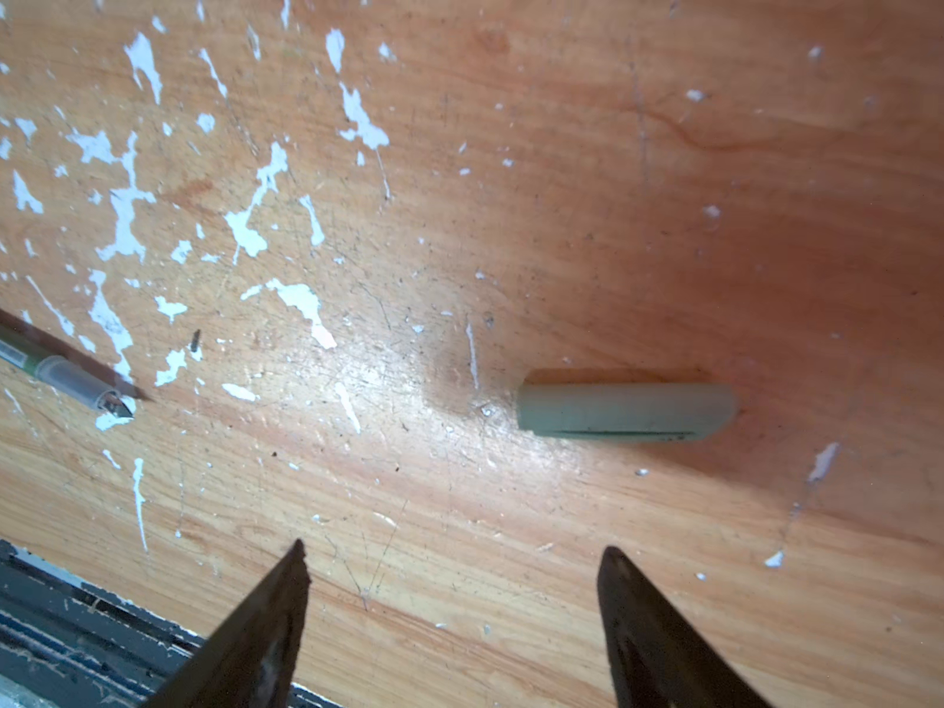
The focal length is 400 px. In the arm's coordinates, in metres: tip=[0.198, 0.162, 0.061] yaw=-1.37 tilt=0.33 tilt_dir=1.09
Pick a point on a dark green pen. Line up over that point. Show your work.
Dark green pen: at (20, 347)
Spot straight below the gripper: (485, 461)
Gap right in the image ≈ -0.199 m
Gap up in the image ≈ 0.028 m
Image right, in the arm's axes = (cos(yaw), sin(yaw)) = (cos(-1.37), sin(-1.37)) = (0.199, -0.980)
Image up, in the arm's axes = (-sin(yaw), cos(yaw)) = (0.980, 0.199)
Move = gap right × image right + gap up × image up = -0.199 × (0.199, -0.980) + 0.028 × (0.980, 0.199) = (-0.012, 0.201) m
Goal = tip + move = (0.198, 0.162) + (-0.012, 0.201) = (0.186, 0.363) m
Length of the move = √((-0.012)² + 0.201²) = 0.201 m
Lined up already (within 0.02 m)? 0.201 ≥ 0.02, so no
